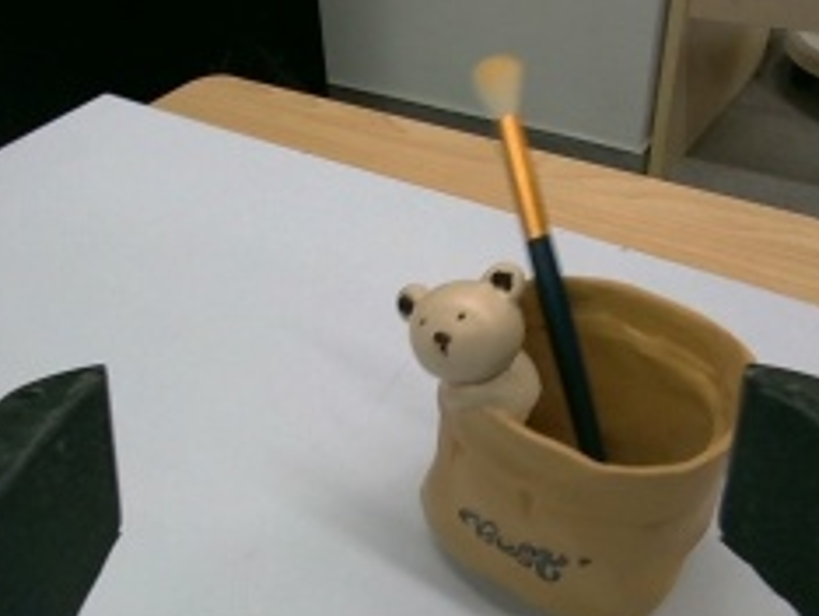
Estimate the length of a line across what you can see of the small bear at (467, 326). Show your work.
Physical span ≈ 3.0 cm
Edge pixels: (461, 283), (478, 404)
Apparent span = √((478 - 461)² + (404 - 283)²) = 122 px
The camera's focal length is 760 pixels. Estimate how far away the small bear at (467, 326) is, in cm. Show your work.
Depth = focal length · physical span / apparent span = 760 · 3.0 / 122 = 18.7 cm
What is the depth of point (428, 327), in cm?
17.9
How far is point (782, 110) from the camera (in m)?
1.636
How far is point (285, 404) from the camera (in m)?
0.304
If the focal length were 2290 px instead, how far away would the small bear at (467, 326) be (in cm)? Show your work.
Depth = focal length · physical span / apparent span = 2290 · 3.0 / 122 = 56.3 cm
